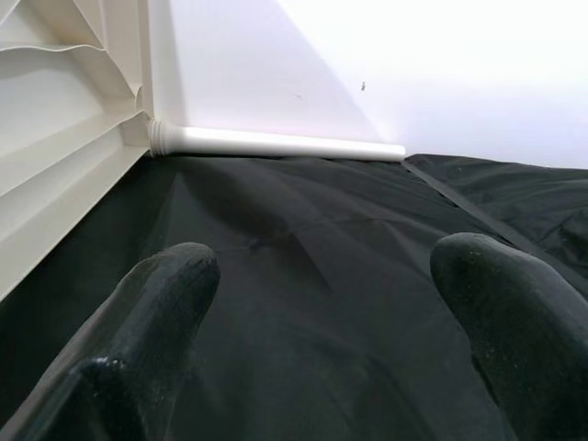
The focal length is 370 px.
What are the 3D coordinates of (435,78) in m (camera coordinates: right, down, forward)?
(0.227, -0.216, 0.579)

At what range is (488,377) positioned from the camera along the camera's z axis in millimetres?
81

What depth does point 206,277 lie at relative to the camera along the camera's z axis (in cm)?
9.0

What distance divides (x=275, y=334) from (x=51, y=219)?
0.194m

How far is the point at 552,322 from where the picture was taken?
0.062 m

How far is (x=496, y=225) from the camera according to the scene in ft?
1.130

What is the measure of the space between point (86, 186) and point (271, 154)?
0.287m

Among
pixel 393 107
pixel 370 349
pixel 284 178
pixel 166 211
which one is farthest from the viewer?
pixel 393 107

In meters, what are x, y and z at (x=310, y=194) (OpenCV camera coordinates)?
(0.020, -0.022, 0.380)

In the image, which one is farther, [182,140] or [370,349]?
[182,140]

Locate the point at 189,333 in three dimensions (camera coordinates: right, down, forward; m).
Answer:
(-0.022, 0.026, 0.082)

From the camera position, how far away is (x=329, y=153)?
576mm

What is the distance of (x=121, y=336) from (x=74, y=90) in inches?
13.78

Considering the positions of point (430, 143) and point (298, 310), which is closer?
point (298, 310)

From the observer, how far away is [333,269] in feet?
0.808

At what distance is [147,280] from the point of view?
74 millimetres

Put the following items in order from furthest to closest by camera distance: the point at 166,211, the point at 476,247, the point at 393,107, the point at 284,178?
1. the point at 393,107
2. the point at 284,178
3. the point at 166,211
4. the point at 476,247

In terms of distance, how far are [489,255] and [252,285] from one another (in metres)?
0.162

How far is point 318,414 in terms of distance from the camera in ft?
0.483

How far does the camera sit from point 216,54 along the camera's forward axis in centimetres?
52.6

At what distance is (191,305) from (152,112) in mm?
519

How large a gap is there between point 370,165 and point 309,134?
12.2 cm

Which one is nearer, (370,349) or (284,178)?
(370,349)
